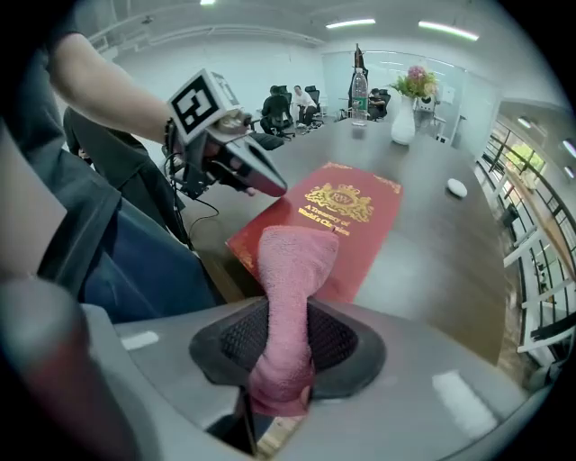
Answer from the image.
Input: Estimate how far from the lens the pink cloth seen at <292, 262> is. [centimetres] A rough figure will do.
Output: It's about 11 cm away.
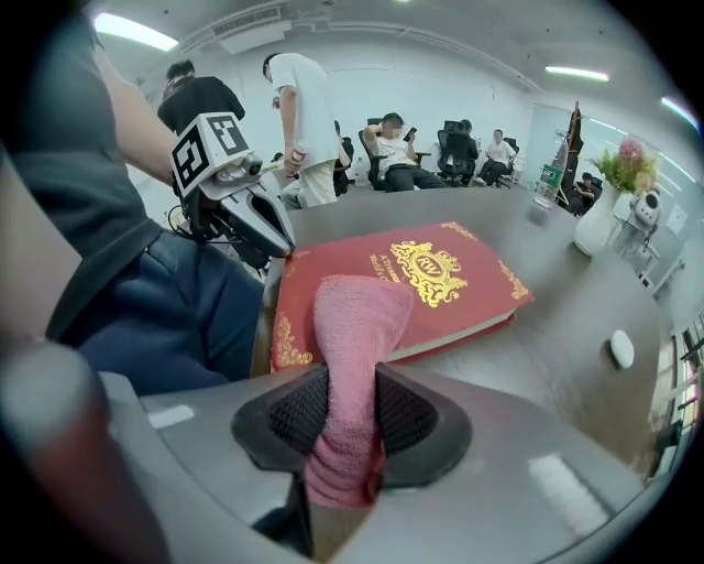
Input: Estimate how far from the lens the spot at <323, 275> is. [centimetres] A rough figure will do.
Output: It's about 19 cm away.
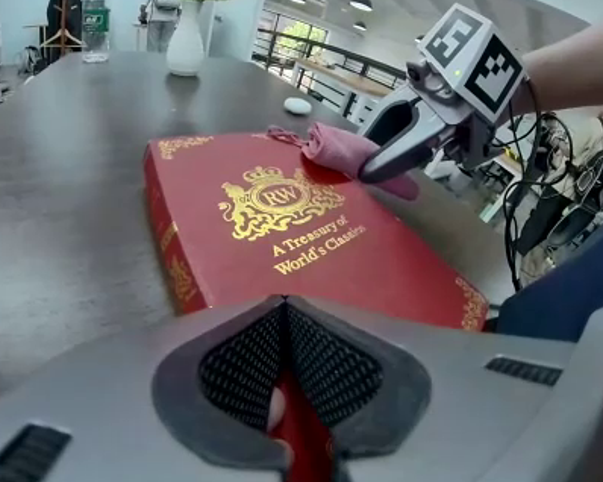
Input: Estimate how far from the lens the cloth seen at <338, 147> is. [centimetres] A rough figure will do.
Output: It's about 21 cm away.
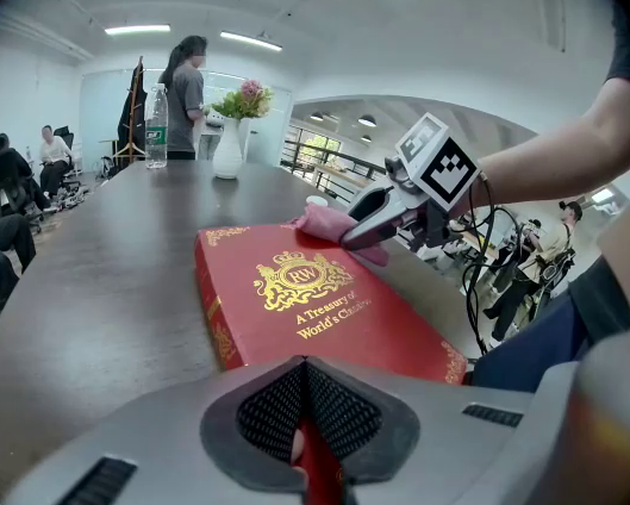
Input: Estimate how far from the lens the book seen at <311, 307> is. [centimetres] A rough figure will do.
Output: It's about 15 cm away.
